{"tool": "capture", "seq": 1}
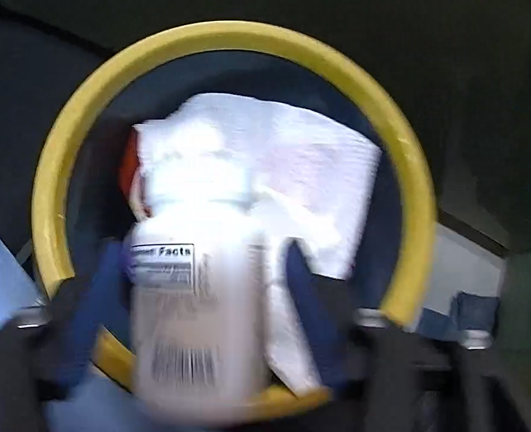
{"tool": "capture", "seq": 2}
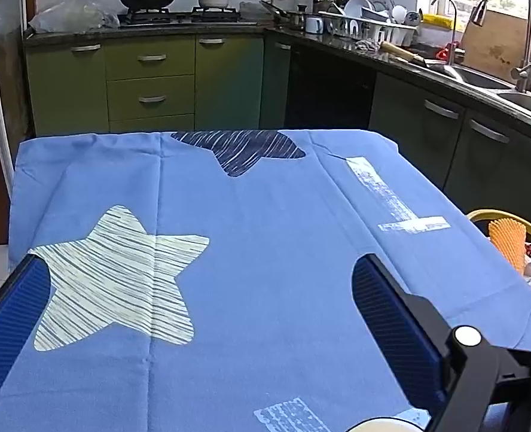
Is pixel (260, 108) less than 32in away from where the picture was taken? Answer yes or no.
no
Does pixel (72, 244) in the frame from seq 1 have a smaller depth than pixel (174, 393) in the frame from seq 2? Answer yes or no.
yes
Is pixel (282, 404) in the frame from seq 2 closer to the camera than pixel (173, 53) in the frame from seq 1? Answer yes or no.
no
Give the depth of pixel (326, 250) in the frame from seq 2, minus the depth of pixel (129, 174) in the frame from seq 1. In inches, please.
7.8in
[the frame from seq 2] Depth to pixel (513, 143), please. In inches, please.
~31.2in
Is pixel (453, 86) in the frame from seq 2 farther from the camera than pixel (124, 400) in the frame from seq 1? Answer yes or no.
yes
